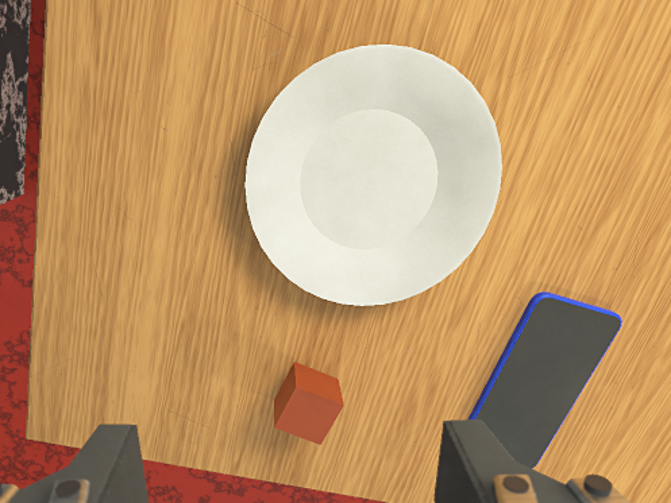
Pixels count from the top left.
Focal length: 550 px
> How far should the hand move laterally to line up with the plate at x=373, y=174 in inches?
right by 2.2 inches
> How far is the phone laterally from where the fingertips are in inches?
right by 7.7 inches
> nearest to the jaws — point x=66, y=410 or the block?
the block
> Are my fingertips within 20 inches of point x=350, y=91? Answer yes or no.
yes
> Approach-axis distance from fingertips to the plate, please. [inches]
10.2 inches
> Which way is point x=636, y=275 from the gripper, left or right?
right
